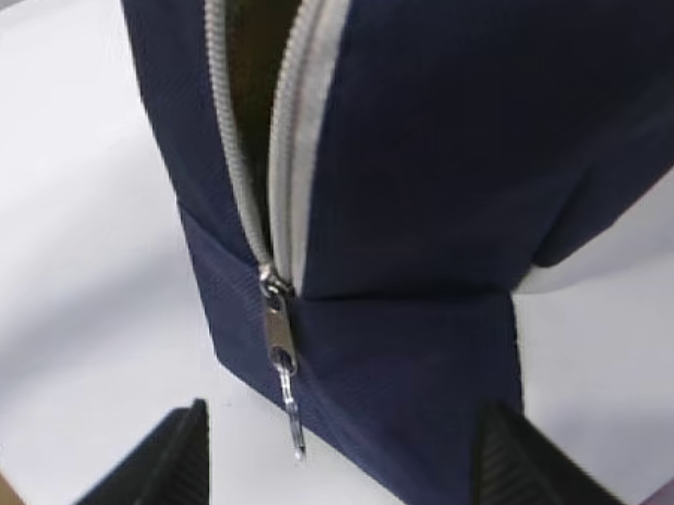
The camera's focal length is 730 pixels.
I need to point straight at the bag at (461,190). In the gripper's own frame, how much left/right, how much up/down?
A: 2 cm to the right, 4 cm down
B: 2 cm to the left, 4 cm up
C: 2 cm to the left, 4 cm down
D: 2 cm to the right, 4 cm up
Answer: D: 2 cm to the right, 4 cm up
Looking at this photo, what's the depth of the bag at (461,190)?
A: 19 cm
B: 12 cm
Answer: B: 12 cm
